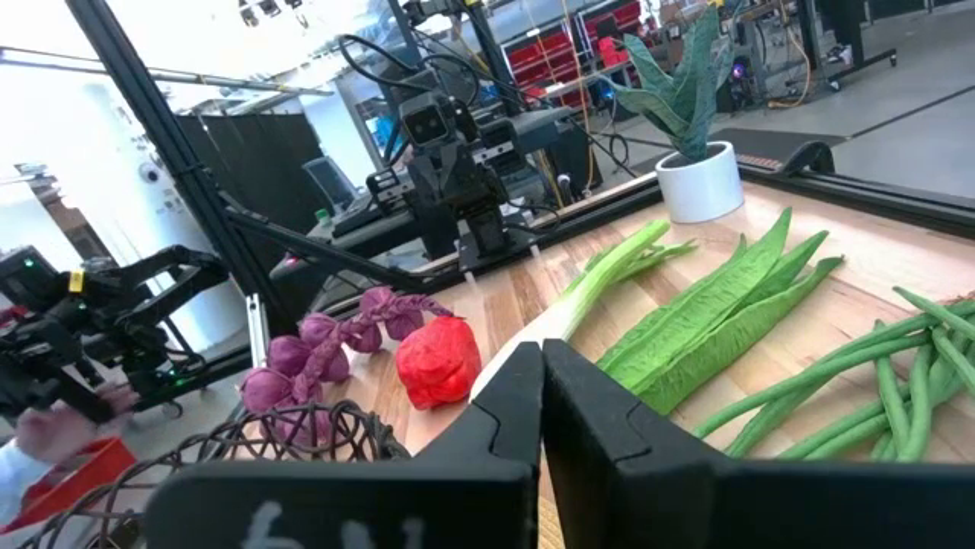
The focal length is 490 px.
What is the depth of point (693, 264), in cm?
53.4
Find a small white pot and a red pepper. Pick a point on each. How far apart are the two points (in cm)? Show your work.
Small white pot: at (703, 191), depth ≈ 61.6 cm
Red pepper: at (437, 356), depth ≈ 44.9 cm
Offset in the image plane ≈ 36.4 cm
Depth offset = 61.6 - 44.9 = 16.7 cm
Straight-line distance = √(offset in the image plane² + depth offset²) = √(36.4² + 16.7²) = 40.0 cm
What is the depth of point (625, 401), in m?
0.07
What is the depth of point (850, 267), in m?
0.42
